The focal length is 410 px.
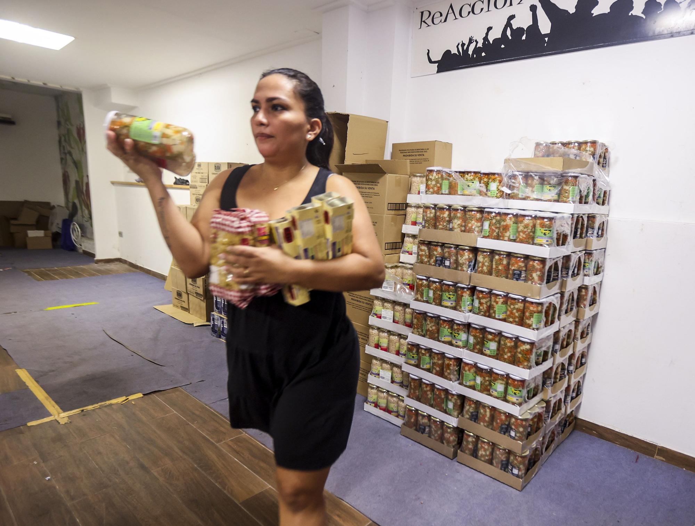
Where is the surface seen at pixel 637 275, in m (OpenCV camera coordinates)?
(1.54, 0.07, 2.18)

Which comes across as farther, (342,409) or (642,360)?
(642,360)

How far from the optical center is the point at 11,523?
157cm

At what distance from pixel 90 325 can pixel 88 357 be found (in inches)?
30.8

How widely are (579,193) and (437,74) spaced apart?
144 cm

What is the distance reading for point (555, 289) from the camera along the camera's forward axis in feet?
6.30

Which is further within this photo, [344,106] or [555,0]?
[344,106]

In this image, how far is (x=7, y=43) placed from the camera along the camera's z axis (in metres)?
3.93

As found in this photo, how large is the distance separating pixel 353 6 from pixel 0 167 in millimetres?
8399

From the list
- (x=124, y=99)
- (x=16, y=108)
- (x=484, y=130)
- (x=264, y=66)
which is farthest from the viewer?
(x=16, y=108)

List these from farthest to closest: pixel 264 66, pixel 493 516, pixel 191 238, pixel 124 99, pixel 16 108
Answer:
pixel 16 108 → pixel 124 99 → pixel 264 66 → pixel 493 516 → pixel 191 238

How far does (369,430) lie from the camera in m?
2.35

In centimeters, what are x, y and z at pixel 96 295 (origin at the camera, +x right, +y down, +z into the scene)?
(-292, 38, 476)

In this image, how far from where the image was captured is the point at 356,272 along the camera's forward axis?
3.12 ft

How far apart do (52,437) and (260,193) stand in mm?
1965

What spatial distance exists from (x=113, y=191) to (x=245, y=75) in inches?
145

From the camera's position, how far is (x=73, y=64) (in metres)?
4.68

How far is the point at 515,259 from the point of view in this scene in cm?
187

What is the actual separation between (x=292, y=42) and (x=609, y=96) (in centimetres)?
264

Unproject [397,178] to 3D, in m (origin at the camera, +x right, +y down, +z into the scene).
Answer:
(0.31, -0.53, 2.55)

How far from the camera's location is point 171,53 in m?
4.13

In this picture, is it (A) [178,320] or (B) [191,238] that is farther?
(A) [178,320]

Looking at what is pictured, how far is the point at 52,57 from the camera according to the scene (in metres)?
4.43
